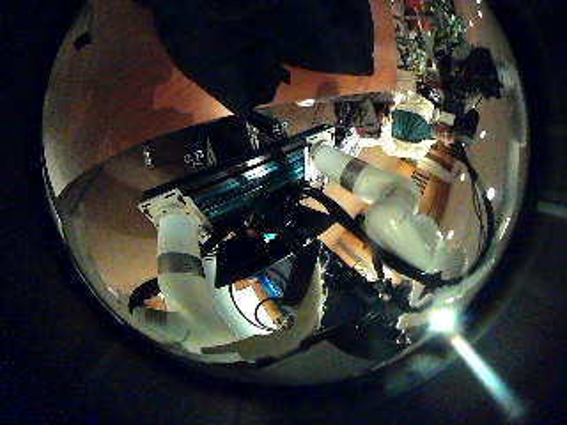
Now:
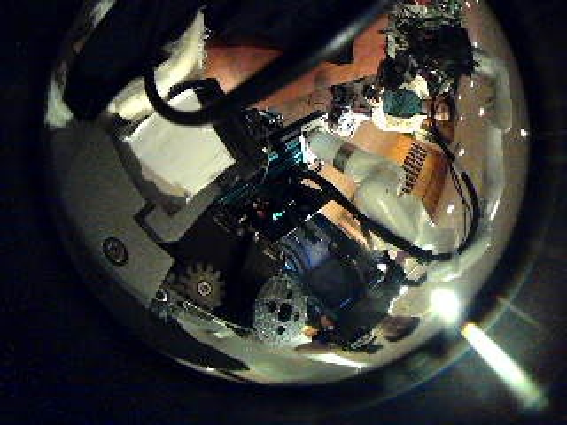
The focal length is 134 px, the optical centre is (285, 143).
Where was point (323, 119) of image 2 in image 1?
[330, 132]
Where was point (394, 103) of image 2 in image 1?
[403, 126]
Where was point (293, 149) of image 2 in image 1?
[294, 163]
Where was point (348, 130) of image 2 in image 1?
[351, 152]
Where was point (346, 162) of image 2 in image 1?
[355, 179]
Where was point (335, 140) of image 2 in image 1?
[343, 156]
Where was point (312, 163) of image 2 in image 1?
[315, 181]
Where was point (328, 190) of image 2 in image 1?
[333, 211]
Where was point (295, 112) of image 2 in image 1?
[298, 130]
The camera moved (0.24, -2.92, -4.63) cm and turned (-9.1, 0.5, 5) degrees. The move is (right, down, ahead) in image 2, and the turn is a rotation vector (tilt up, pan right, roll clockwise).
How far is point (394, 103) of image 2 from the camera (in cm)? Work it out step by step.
Match in image 1: (403, 126)
Lens distortion: too large to triangulate
Estimated depth: about 86.6 cm
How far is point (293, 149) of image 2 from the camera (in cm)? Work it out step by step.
Match in image 1: (294, 163)
Lens distortion: small
Without the rotation = (294, 163) rotated by (9.1, -0.5, -5) degrees = (294, 141)
Disparity in y = 141 - 149 = -8 px, too small to triangulate
Estimated depth: about 44.9 cm
